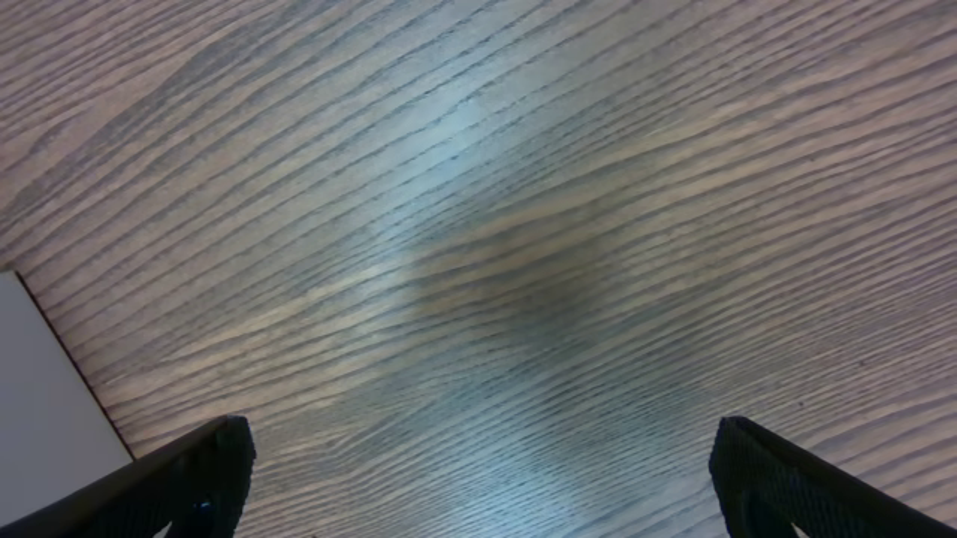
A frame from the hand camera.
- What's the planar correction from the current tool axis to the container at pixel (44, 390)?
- 19.8 centimetres left, then 7.2 centimetres down.
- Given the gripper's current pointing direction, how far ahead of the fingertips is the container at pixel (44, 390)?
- Approximately 10.4 centimetres.
